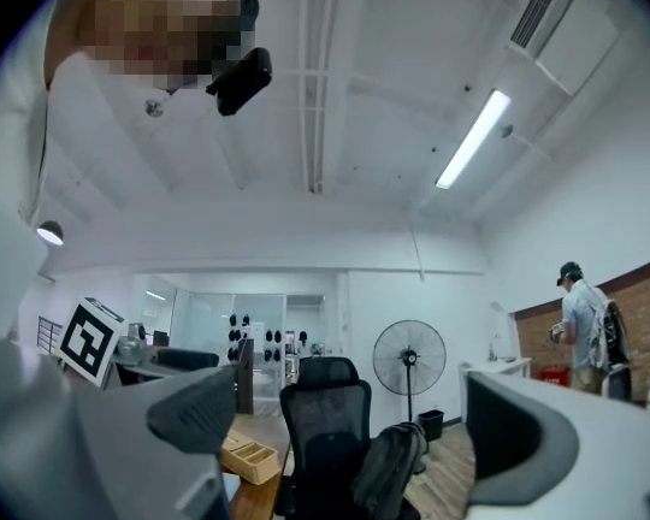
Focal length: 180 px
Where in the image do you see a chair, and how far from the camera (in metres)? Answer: <320, 424>, 0.75 m
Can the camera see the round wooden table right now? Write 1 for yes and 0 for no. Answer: 0
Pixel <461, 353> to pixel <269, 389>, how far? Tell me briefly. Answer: I'd say 3.79 m.
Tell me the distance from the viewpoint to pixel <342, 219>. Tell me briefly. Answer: 2.63 m from the camera.
